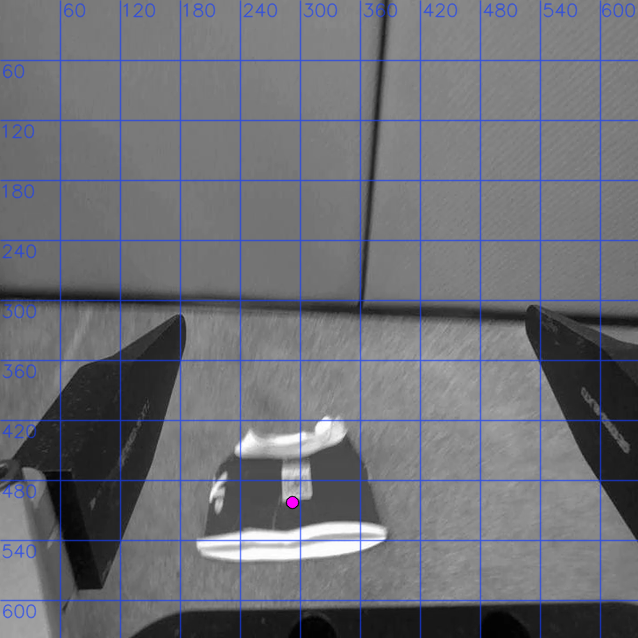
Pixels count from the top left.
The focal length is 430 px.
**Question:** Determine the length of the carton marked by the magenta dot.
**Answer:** About 15.7 cm.

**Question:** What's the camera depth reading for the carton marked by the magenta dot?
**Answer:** About 39.8 cm.

